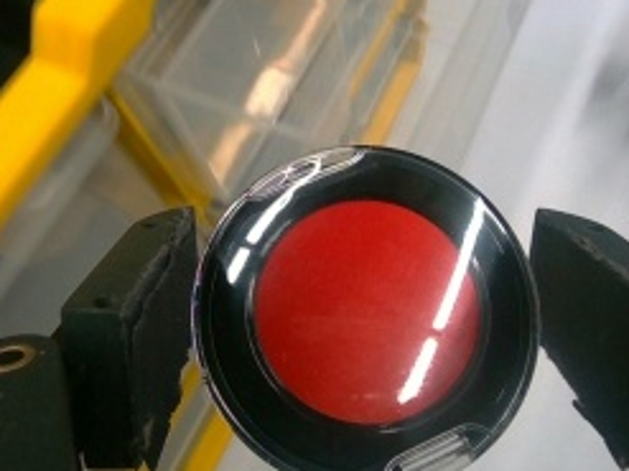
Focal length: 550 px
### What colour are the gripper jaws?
Black

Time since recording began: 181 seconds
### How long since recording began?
It has been 181 seconds since recording began.

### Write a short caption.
A robot gripper's two jaws sit on either side of a round cosmetic-style case, with clear bins behind it.

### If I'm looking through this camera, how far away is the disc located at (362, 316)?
Approximately 8.4 centimeters

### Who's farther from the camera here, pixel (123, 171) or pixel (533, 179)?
Pixel (533, 179)

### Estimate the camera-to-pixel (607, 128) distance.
Approximately 45.1 centimeters

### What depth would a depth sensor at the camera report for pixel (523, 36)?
Approximately 49.2 centimeters

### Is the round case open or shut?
The round case is shut.

